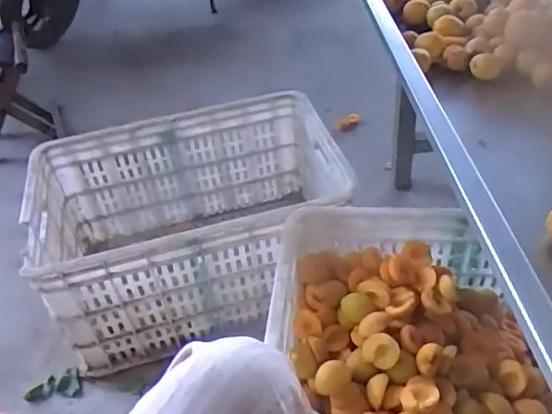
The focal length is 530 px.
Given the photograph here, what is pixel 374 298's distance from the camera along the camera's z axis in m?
0.72

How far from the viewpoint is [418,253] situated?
0.78 meters

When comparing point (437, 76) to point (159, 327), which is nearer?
point (437, 76)

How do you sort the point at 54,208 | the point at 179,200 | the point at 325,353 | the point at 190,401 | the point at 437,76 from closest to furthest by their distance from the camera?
the point at 190,401
the point at 325,353
the point at 437,76
the point at 54,208
the point at 179,200

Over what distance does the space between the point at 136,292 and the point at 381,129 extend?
2.472ft

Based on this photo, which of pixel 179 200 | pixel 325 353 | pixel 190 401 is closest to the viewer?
pixel 190 401

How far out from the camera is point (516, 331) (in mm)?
817

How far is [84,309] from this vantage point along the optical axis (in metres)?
0.83

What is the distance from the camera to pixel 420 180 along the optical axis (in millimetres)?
1190

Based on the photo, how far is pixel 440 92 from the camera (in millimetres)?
792

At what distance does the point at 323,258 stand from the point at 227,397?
45.0 cm

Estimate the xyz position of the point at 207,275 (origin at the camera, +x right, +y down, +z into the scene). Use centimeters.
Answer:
(-11.1, 11.2, 85.9)

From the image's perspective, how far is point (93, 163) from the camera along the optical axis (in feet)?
3.24

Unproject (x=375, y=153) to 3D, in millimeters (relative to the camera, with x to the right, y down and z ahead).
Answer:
(245, -130, 1292)

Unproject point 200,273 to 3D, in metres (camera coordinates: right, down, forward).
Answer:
(-0.122, 0.106, 0.851)

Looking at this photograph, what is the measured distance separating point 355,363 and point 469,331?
6.94 inches

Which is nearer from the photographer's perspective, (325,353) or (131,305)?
(325,353)

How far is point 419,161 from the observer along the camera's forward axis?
116.2 cm

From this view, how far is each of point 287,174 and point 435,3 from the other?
0.45 meters

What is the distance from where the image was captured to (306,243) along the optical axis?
0.81 meters

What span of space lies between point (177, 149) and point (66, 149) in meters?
0.21

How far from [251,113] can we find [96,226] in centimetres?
38.6

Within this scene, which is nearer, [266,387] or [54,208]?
[266,387]
